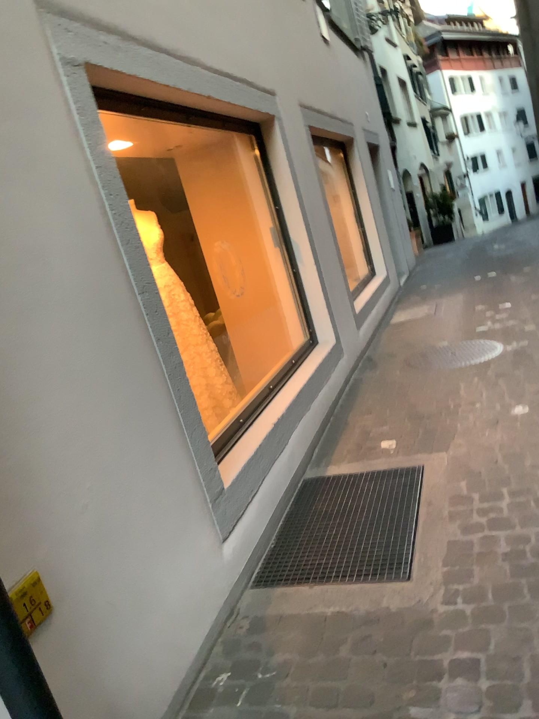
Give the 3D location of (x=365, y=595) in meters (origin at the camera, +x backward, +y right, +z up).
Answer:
(-2.13, 0.34, -0.87)

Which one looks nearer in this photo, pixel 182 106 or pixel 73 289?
pixel 73 289

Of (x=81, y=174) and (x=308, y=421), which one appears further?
(x=308, y=421)

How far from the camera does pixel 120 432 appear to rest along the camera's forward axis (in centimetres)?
187

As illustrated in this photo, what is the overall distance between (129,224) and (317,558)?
4.93ft

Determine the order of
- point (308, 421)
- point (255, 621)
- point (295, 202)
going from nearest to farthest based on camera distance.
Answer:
point (255, 621)
point (308, 421)
point (295, 202)

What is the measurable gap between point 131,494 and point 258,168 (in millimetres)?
3123

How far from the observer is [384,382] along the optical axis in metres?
4.25

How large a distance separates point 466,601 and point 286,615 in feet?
2.06

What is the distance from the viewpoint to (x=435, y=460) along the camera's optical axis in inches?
115

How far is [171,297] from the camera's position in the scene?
4234mm

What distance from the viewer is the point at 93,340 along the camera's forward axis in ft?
6.02

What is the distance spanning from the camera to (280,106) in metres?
4.52

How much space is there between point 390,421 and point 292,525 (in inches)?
42.6

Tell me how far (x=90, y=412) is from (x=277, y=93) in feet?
11.6

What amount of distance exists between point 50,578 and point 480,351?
353 centimetres

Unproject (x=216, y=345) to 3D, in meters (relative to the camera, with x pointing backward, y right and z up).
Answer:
(-4.29, -0.37, 0.04)

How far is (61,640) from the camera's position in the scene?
1.47 metres

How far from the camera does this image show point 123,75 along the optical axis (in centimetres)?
242

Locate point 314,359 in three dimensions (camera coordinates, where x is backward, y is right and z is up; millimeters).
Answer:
(-4043, 312, -53)

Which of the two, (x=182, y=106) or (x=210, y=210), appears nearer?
(x=182, y=106)

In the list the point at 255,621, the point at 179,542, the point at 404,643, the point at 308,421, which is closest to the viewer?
the point at 404,643

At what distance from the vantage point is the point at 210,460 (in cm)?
242
